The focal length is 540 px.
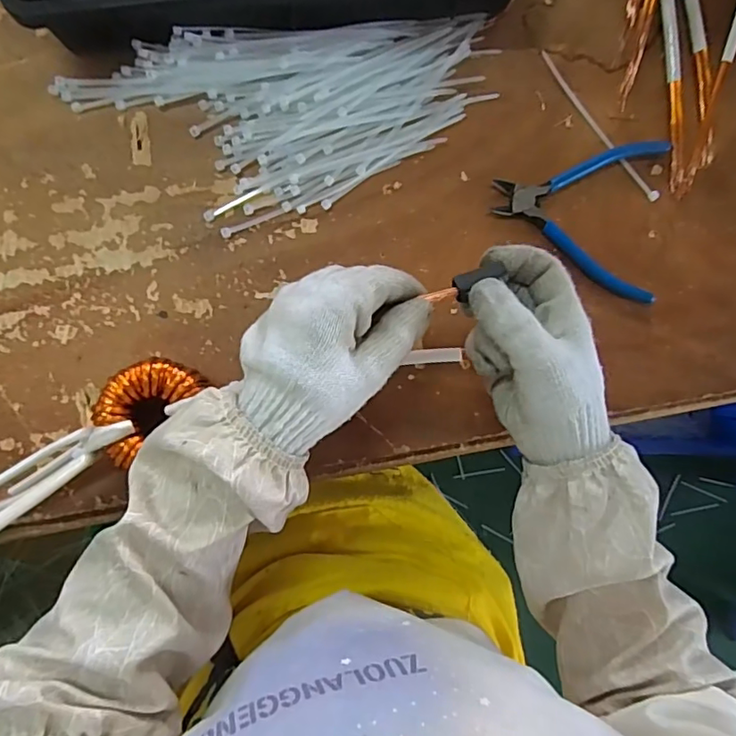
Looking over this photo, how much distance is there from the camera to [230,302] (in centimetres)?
41.2

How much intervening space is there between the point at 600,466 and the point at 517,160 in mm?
252

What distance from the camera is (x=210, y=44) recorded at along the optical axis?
40.0 centimetres

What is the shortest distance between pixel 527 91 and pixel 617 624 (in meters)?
0.40

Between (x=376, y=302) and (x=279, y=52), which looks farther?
(x=279, y=52)

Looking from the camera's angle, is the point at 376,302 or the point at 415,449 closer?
the point at 376,302

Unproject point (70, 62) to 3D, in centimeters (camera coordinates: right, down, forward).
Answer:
(-22.5, -23.2, 41.0)

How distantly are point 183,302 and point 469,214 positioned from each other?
232 millimetres

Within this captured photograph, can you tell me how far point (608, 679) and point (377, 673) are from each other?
17.3cm

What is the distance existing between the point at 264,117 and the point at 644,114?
0.999 ft

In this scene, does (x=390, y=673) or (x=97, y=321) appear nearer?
(x=390, y=673)

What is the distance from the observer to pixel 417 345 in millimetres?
422

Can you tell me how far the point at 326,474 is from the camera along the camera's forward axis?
0.42 m

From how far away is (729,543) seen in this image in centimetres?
118.5

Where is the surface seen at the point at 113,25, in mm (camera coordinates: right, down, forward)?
(-179, -242, 381)

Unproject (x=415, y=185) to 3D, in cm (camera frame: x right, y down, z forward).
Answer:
(3.7, -14.4, 42.4)

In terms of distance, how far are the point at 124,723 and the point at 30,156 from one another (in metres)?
0.39

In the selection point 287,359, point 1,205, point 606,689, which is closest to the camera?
point 287,359

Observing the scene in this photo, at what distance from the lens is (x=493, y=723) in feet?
0.78

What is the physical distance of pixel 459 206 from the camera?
0.43 m

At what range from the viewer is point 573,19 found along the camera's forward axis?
43.6 centimetres

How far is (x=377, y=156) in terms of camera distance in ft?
1.38

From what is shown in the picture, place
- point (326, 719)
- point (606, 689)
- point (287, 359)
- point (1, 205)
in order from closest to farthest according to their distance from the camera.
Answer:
point (326, 719) < point (287, 359) < point (606, 689) < point (1, 205)
